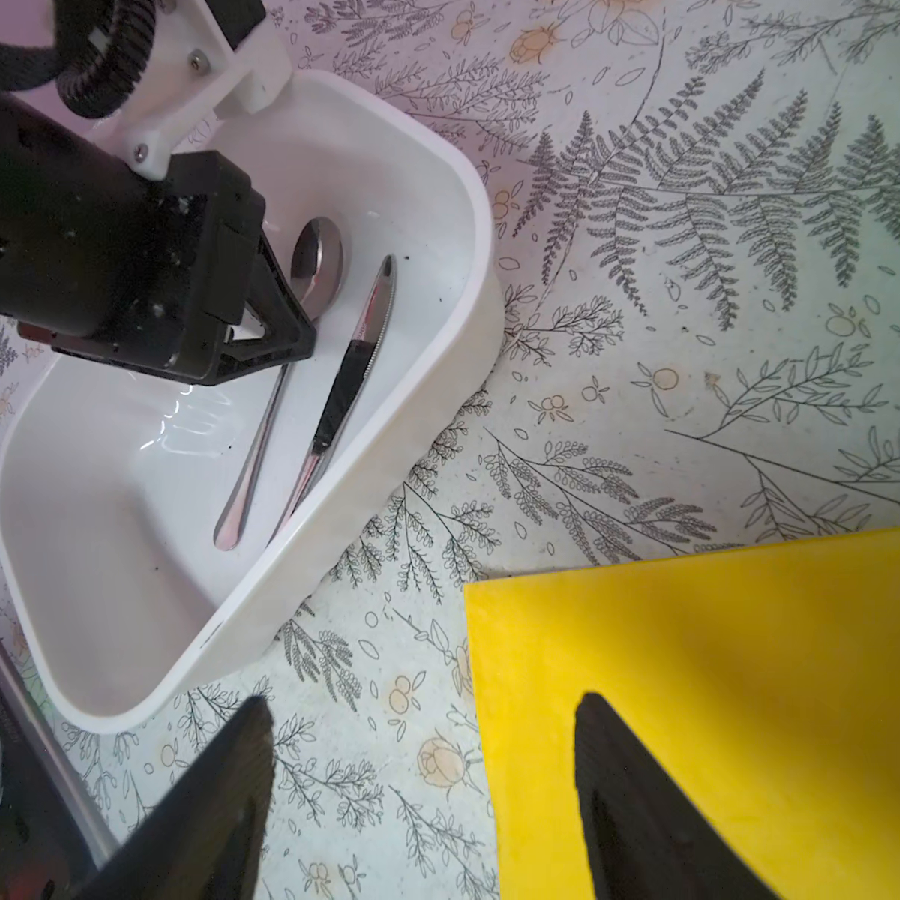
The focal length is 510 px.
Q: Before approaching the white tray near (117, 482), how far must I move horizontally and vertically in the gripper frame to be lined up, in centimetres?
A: 17.0 left / 6.2 down
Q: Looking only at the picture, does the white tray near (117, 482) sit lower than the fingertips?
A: no
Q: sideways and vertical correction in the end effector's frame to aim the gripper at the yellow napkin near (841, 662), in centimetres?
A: 12.7 right / 3.7 down
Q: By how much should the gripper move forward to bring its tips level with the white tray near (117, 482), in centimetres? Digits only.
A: 18.4
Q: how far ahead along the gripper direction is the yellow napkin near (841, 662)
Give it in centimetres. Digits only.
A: 4.4
